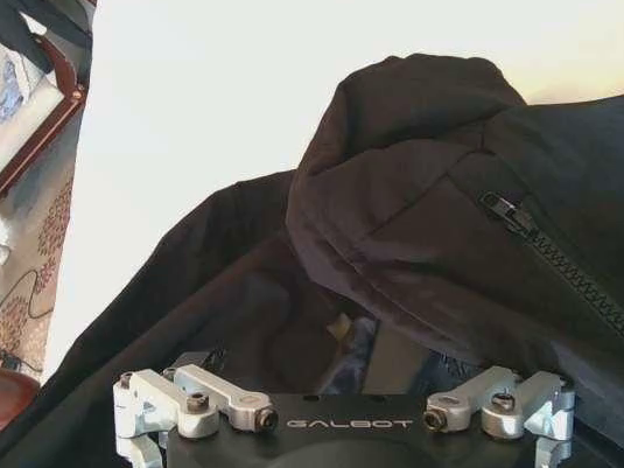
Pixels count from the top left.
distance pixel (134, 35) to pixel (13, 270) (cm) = 254.1
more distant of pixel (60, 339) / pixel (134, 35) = pixel (134, 35)
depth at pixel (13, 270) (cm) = 278.7
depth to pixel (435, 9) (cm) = 35.0
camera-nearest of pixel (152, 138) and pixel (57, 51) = pixel (152, 138)
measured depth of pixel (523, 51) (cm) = 28.7
